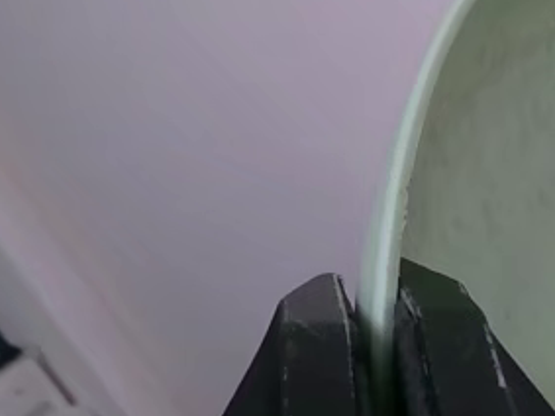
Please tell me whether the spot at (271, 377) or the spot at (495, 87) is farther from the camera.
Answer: the spot at (495, 87)
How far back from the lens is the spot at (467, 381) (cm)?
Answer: 6.9 cm
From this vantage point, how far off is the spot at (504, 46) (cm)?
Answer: 12.8 cm
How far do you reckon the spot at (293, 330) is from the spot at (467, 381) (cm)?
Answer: 1.8 cm
